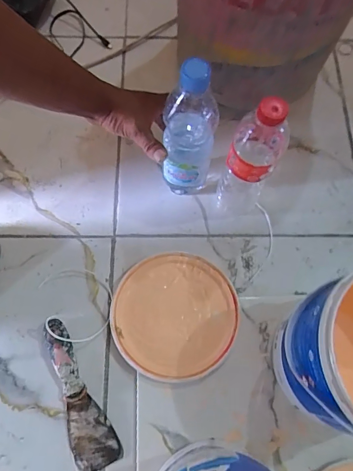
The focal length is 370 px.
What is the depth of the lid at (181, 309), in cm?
52.5
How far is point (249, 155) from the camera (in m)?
0.46
